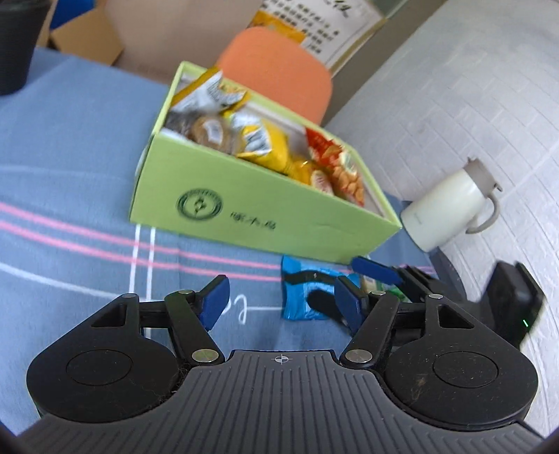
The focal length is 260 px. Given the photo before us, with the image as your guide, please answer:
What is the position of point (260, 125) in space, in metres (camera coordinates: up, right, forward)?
(0.098, -0.026, 0.259)

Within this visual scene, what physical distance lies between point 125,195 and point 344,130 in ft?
3.358

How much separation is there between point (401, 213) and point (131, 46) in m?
0.868

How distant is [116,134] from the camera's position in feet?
0.752

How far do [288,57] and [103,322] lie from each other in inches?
28.43

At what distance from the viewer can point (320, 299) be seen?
8.75 inches

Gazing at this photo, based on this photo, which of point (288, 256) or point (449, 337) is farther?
point (288, 256)

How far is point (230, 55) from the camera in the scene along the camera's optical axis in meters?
0.548

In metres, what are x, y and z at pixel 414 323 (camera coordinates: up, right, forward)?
(-0.040, 0.050, 0.086)

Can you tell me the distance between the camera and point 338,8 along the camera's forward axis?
0.736 meters

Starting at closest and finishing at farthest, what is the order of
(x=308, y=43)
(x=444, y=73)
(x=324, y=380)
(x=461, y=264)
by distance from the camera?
(x=324, y=380) → (x=461, y=264) → (x=444, y=73) → (x=308, y=43)

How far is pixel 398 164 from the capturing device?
32.00 inches

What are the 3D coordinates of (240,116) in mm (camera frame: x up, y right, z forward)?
(114, -49, 271)

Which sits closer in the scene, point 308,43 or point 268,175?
point 268,175

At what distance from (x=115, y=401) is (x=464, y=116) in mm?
909

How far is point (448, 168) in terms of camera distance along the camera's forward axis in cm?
65.5

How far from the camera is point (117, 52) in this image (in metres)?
0.455

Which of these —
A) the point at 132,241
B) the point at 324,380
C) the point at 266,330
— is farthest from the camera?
the point at 266,330

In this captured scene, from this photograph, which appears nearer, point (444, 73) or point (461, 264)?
point (461, 264)

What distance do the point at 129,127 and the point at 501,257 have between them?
2.571 ft

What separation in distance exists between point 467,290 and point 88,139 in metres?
0.798

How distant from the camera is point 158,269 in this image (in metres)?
0.181

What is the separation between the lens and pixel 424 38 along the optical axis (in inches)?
30.30
